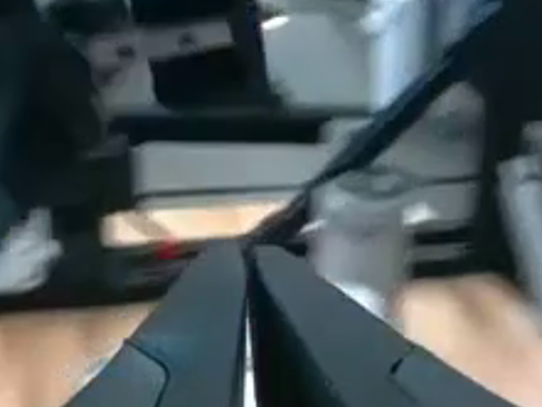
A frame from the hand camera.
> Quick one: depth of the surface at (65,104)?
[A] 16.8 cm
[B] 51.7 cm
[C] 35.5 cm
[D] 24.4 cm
[D]
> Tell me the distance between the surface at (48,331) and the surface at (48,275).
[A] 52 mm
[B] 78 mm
[A]
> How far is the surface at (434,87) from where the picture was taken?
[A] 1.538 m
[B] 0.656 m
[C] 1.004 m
[B]
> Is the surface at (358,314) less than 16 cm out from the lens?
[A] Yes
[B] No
[A]
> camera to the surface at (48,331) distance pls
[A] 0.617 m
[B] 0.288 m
[A]
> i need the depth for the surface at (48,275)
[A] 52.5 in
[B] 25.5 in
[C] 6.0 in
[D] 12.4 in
[B]
